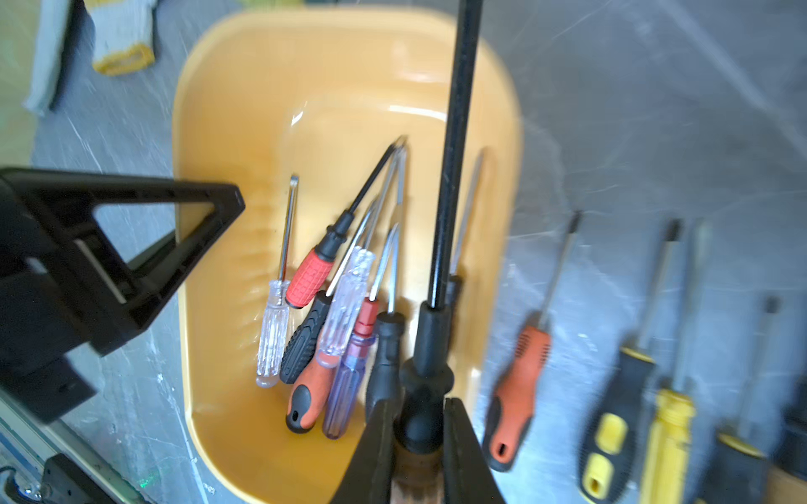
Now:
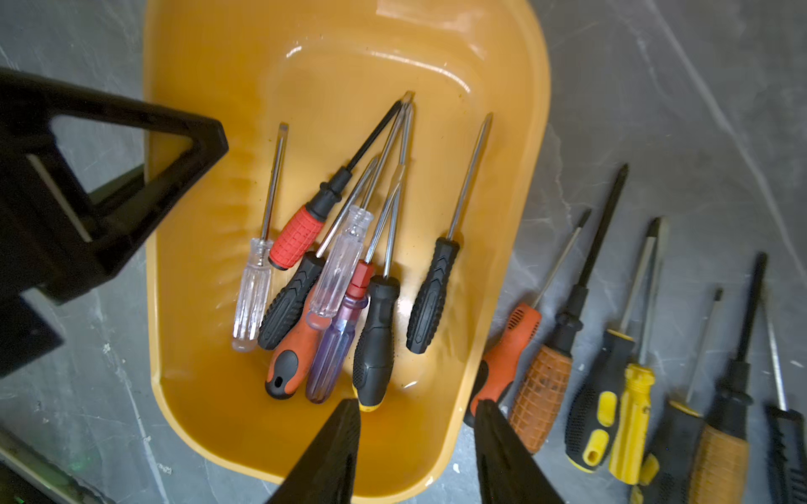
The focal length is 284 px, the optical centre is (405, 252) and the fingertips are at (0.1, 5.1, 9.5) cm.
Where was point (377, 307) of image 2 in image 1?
[383, 344]
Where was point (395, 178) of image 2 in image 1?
[394, 217]
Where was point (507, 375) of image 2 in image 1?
[524, 408]
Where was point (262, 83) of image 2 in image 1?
[274, 143]
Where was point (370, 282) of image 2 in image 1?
[376, 319]
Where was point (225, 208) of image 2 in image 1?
[249, 256]
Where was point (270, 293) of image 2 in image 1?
[288, 330]
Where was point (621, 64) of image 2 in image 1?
[621, 55]
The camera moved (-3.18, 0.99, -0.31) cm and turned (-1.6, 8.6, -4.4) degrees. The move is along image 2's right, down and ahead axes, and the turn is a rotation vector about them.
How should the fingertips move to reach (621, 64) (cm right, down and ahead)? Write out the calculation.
Match in image 1: (621, 55)
Lens distortion: small
Without the rotation = (621, 55) rotated by (1.6, -8.6, 4.4) degrees = (576, 77)
Parallax in x = 576 - 621 = -45 px
Pixels from centre = 576 - 405 = 171 px
Depth = (focal length * move right - pixels from centre * move ahead) / parallax = (284 * (-3.18) - 171 * (-0.31)) / (-45) = (-903.12 - (-53.01)) / (-45) = -850.11 / (-45) = 18.9 cm
Right of the camera ≈ 14.4 cm
Down from the camera ≈ -11.7 cm
Offset = (right, down, depth) - fingertips = (14.4, -11.7, 18.9) - (0.1, 5.1, 9.5) = (14.3, -16.8, 9.4) cm
Would closing now pinch that exact spot? no
